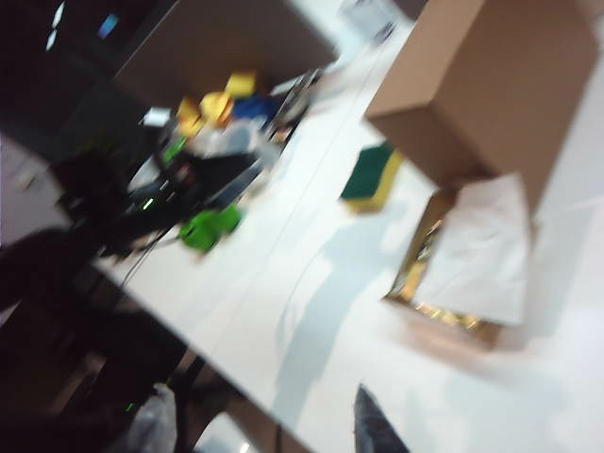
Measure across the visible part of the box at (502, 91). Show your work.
Physical span ≈ 19.0 cm
Edge pixels: (401, 51), (571, 119)
Span in pixels = √((571 − 401)² + (119 − 51)²) = 183 px
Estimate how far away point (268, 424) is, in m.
1.73
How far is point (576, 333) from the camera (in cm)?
34.1
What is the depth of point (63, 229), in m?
0.46
